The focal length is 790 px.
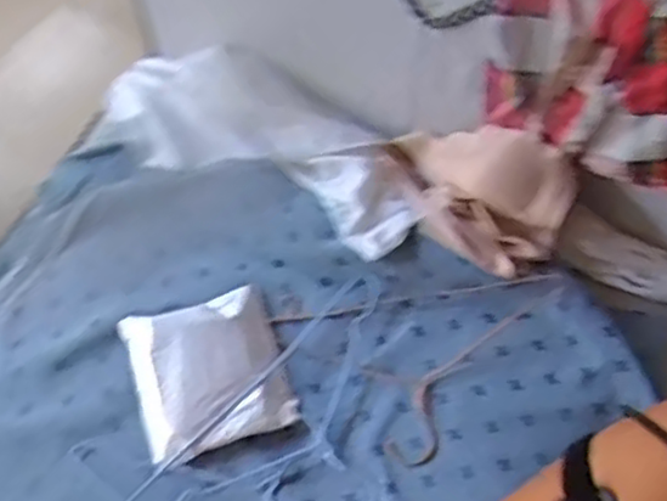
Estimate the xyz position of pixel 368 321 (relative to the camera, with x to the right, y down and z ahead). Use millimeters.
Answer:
(46, 91, 1012)

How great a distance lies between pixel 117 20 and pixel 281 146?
3.587ft

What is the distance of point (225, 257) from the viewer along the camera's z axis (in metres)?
1.06

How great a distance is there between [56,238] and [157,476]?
378mm

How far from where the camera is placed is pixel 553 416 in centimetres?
93.3

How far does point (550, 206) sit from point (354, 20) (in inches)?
13.87

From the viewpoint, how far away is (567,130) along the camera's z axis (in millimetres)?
975

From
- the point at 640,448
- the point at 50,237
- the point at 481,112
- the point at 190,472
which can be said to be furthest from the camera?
the point at 50,237

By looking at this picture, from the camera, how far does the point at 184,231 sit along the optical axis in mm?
1081

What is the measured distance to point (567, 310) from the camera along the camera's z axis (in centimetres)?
99.9

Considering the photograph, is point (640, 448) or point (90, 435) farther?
point (90, 435)

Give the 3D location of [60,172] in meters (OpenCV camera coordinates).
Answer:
(-0.388, -0.112, 1.198)

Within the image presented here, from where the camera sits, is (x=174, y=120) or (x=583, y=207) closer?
(x=583, y=207)

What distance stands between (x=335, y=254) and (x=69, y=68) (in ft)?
4.31

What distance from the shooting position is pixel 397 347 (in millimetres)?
991

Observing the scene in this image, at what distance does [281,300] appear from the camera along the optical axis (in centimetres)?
104.5

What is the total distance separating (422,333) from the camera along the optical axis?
100.3 centimetres

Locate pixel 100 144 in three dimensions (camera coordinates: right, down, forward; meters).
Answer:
(-0.335, -0.154, 1.208)

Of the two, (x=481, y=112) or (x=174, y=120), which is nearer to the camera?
(x=481, y=112)

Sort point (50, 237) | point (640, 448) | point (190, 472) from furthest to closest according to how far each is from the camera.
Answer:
point (50, 237) → point (190, 472) → point (640, 448)

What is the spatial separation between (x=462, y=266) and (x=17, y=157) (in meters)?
1.28

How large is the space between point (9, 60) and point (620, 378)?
1699 mm

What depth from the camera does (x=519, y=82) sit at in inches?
37.41
